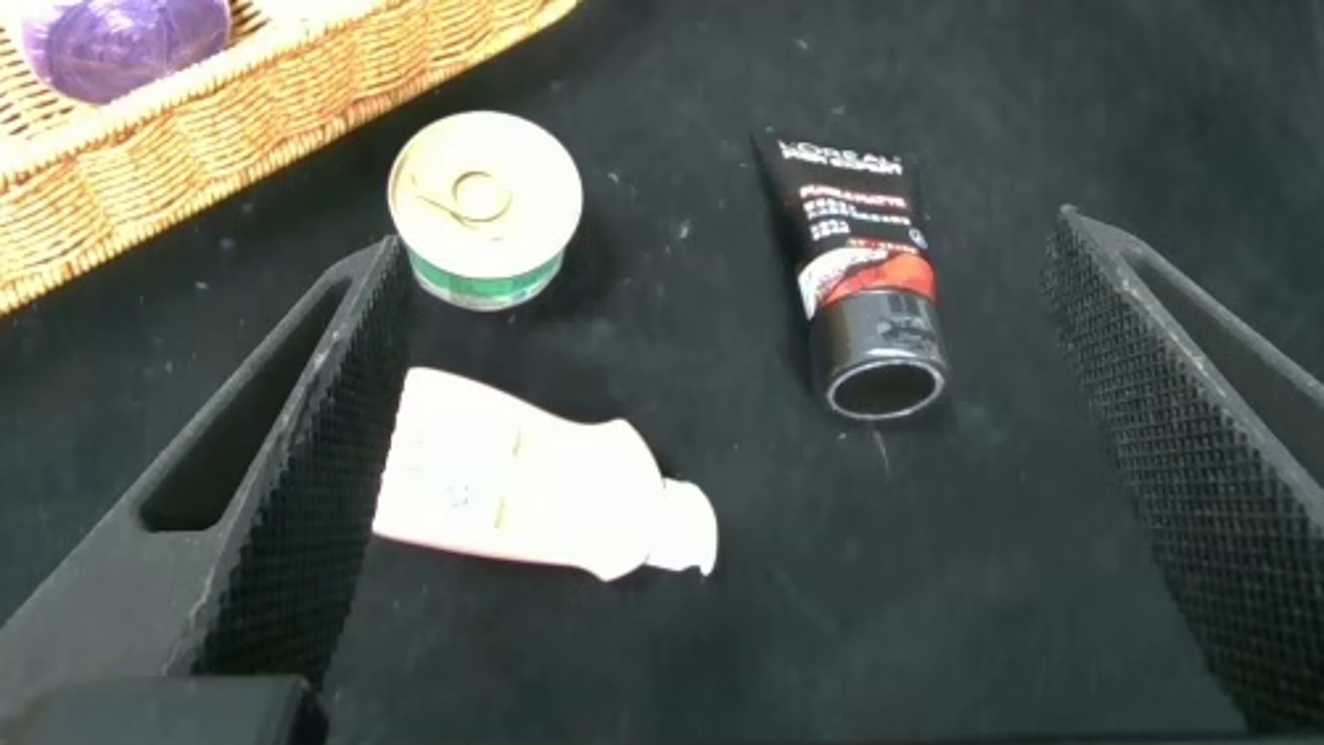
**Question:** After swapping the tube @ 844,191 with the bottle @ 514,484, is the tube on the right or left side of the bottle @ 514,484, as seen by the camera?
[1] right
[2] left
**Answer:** 2

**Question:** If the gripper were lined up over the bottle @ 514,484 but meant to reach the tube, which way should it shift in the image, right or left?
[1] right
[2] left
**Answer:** 1

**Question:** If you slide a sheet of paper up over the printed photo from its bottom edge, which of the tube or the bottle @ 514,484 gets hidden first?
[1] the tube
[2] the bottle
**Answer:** 2

